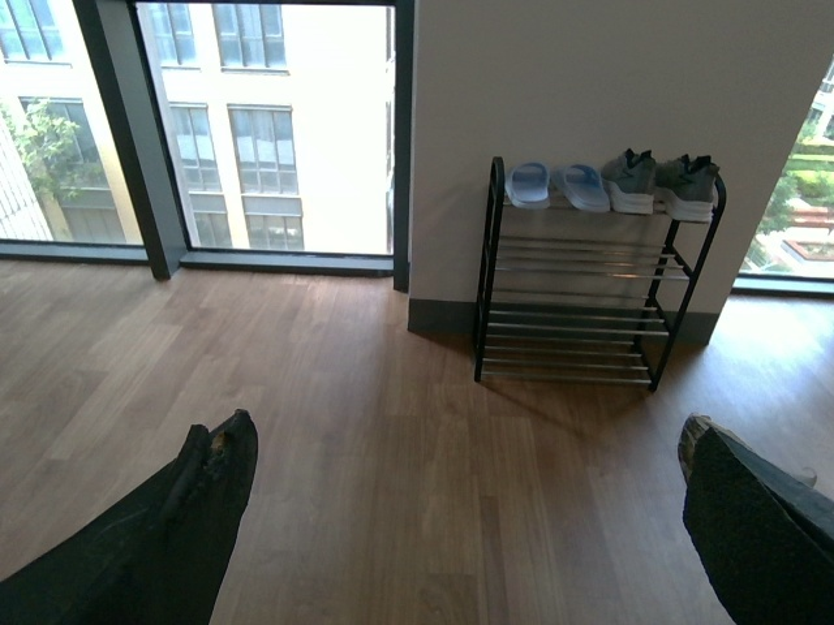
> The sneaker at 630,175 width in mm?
110 millimeters
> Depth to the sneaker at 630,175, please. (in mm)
1131 millimeters
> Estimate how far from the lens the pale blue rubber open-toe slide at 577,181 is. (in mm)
1185 millimeters
